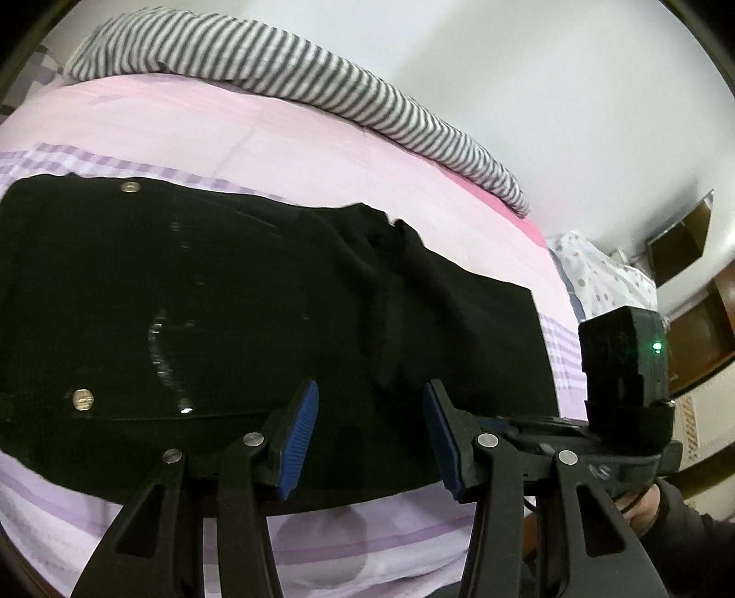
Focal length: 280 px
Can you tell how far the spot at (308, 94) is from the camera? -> 31 centimetres, roughly.
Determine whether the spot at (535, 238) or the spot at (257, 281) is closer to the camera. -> The nearer one is the spot at (257, 281).
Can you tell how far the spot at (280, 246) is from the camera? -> That's 18 centimetres.
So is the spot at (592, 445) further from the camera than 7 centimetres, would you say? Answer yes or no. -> yes
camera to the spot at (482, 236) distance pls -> 42 centimetres from the camera.
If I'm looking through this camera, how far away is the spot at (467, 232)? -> 39 centimetres.
